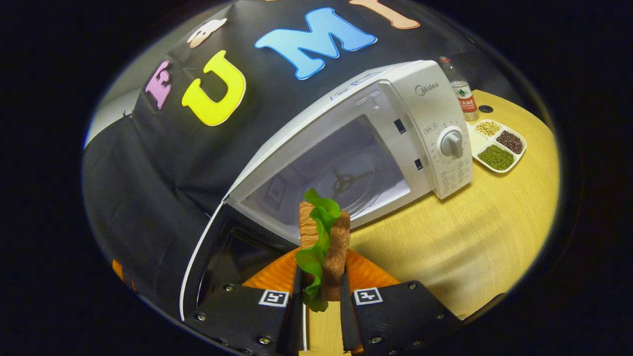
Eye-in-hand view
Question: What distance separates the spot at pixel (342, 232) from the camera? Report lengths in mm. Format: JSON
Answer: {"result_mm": 111}

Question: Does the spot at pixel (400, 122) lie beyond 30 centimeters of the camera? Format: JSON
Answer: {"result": false}

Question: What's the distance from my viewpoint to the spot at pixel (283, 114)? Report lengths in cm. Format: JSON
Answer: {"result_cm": 49.6}

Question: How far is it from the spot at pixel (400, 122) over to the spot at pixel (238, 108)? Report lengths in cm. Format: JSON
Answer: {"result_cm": 53.9}

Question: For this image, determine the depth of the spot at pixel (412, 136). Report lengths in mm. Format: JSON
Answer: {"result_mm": 167}

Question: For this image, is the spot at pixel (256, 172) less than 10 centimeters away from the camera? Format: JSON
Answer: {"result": false}

